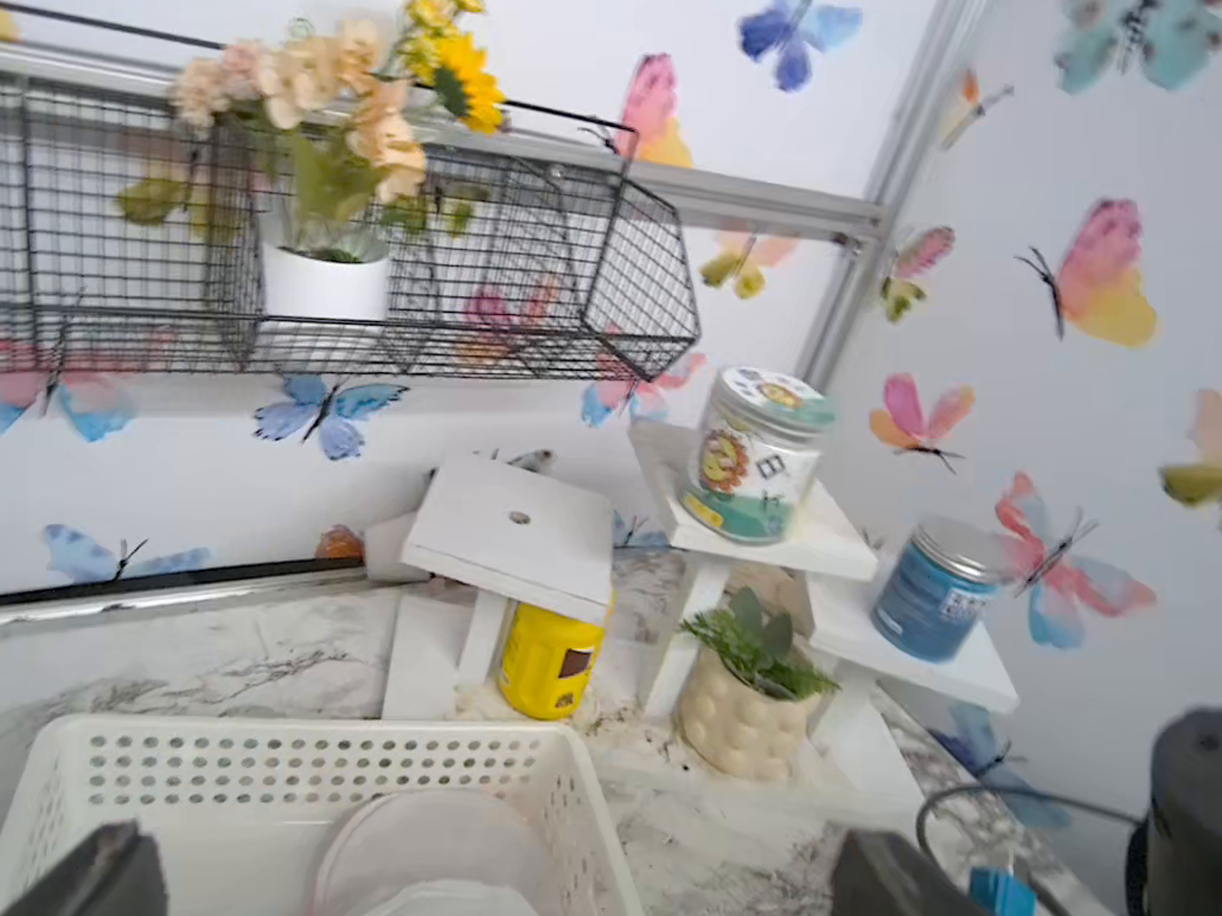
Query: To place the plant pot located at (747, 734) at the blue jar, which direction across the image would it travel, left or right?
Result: right
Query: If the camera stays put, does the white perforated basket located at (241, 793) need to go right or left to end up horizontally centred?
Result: right
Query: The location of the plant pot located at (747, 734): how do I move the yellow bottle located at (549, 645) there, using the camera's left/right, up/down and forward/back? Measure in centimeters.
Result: right: 15.7cm; down: 7.2cm; forward: 2.7cm
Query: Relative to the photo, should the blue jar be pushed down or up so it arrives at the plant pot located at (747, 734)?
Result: down
